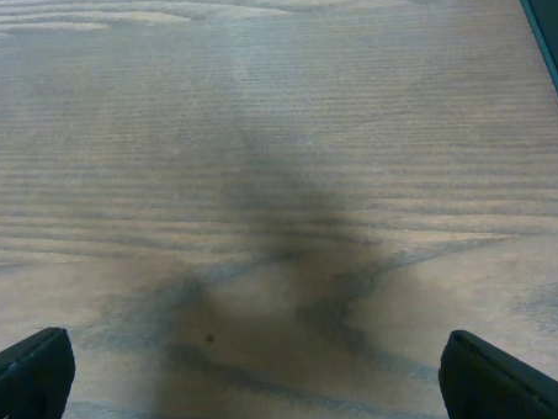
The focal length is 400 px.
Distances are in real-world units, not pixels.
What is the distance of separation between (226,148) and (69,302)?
0.120 metres

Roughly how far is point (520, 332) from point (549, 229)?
59 mm

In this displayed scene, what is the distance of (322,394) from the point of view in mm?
180

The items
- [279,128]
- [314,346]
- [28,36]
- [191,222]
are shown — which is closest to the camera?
[314,346]

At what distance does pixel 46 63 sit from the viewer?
0.270 metres

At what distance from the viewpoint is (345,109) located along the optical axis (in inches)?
9.84

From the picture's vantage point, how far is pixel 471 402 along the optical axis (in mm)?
85

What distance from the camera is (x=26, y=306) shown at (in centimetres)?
19.6

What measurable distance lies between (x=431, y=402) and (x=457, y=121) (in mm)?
158

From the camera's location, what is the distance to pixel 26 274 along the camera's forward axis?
8.01 inches

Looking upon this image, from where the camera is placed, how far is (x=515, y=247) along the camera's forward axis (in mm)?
210

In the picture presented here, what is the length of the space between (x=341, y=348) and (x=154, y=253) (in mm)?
106

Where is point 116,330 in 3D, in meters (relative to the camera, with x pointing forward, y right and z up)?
(0.191, -0.080, -0.060)

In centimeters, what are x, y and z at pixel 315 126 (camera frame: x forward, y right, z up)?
(24.4, 2.2, 5.0)

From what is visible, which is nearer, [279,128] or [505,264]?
[505,264]

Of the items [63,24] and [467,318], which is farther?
[63,24]

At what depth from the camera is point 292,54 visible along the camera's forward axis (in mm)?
270

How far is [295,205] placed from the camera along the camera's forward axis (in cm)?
22.1

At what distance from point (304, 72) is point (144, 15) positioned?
5.17 inches

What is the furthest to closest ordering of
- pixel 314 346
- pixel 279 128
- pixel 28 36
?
pixel 28 36 > pixel 279 128 > pixel 314 346

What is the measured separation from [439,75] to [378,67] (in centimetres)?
3.8

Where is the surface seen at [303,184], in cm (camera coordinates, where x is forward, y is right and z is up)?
(22.7, 1.3, 1.4)

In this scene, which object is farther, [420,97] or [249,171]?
[420,97]
